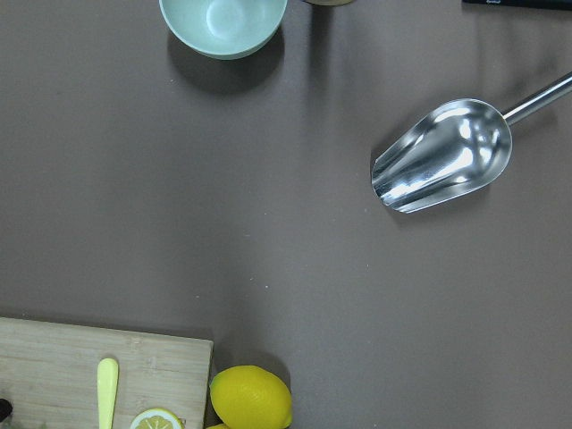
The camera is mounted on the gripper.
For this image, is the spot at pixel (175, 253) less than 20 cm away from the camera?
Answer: no
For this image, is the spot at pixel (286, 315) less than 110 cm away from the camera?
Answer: yes
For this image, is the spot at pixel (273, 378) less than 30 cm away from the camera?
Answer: no
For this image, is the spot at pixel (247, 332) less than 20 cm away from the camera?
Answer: no
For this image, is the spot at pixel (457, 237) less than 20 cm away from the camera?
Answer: no
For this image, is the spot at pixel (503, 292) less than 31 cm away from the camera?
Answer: no
